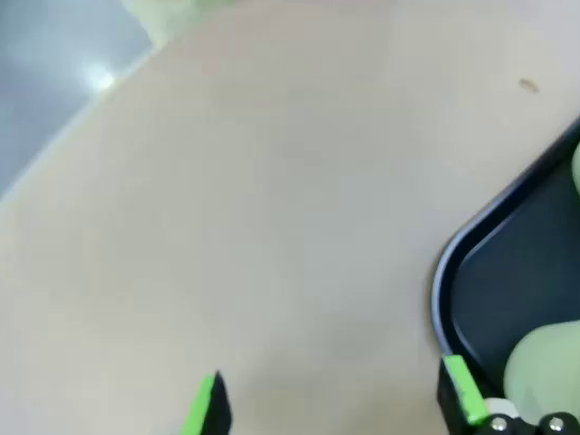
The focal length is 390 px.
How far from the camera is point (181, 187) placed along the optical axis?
279 millimetres

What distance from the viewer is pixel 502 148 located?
23.2 centimetres

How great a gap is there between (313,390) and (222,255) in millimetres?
107

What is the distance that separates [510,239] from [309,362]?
0.490 ft

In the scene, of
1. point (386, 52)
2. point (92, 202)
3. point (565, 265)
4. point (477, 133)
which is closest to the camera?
point (565, 265)

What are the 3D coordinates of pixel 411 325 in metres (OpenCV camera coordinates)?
(0.074, 0.065, 0.222)

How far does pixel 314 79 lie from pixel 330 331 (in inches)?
6.99

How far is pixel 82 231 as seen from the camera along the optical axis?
29.4 cm

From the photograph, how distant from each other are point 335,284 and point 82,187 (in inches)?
9.02

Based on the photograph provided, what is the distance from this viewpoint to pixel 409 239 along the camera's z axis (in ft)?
0.768

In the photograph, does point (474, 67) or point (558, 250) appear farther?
point (474, 67)

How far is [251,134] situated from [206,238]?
0.081 m

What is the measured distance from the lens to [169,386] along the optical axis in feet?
0.813

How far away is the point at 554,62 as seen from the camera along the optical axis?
0.235 metres

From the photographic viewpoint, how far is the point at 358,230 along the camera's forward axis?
243 mm

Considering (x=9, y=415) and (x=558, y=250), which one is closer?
(x=558, y=250)

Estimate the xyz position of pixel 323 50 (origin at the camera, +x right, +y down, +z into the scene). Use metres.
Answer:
(0.024, -0.128, 0.279)

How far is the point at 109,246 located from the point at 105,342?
7.5 centimetres

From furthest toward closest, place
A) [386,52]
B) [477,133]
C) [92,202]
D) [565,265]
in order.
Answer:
[92,202] → [386,52] → [477,133] → [565,265]

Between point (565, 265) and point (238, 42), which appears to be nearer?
point (565, 265)

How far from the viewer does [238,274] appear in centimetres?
25.4

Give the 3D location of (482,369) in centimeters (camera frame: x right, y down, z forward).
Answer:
(11.8, 9.2, 20.5)

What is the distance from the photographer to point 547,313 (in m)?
0.203
